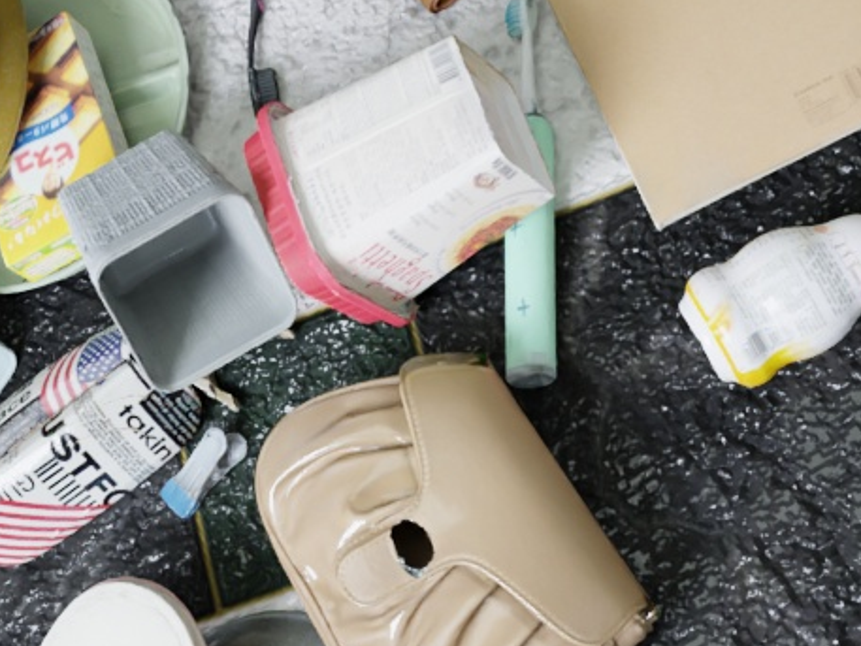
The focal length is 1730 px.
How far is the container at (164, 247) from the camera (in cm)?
93.2
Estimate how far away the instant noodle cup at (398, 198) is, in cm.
89.6
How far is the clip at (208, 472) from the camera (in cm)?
97.3
